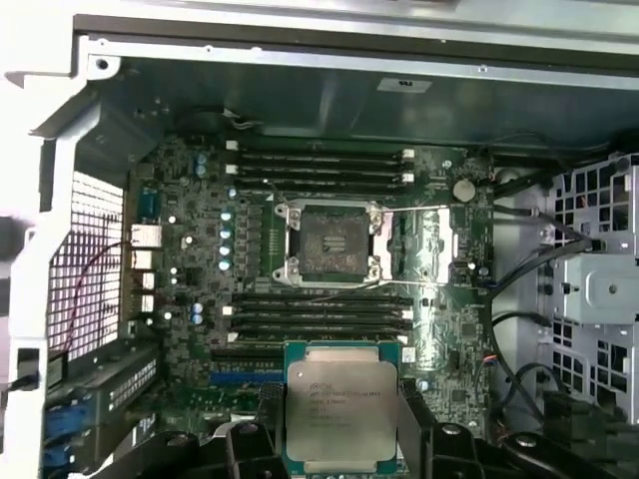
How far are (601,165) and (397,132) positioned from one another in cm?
16.4

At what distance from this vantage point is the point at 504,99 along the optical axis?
237 millimetres

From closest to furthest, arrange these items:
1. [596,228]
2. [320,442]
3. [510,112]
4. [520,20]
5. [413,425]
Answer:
[413,425] → [320,442] → [520,20] → [510,112] → [596,228]

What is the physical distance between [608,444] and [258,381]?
26.1cm

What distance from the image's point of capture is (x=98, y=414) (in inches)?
8.71

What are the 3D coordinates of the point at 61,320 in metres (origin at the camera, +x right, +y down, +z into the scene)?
(-0.142, 0.043, 0.218)

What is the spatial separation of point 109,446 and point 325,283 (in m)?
0.191

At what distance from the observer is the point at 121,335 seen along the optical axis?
0.975 feet

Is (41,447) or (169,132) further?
(169,132)

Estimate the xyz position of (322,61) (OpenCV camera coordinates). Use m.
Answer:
(0.003, -0.090, 0.196)

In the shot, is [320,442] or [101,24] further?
[101,24]

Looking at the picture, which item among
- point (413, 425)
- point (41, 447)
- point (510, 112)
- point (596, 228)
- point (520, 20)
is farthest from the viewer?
point (596, 228)

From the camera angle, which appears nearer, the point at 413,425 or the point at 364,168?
the point at 413,425

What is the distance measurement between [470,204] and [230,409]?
10.75 inches

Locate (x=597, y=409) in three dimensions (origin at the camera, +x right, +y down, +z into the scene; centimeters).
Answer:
(20.0, 11.9, 28.0)

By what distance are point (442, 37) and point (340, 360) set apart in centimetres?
16.6

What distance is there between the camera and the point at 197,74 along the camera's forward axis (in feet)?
0.698

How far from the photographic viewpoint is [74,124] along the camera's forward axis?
0.655ft

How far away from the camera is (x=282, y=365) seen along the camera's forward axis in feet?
1.108

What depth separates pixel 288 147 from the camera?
341 millimetres

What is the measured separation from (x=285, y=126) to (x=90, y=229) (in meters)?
0.162

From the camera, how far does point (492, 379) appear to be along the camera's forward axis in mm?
357

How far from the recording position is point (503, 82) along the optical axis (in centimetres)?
20.6
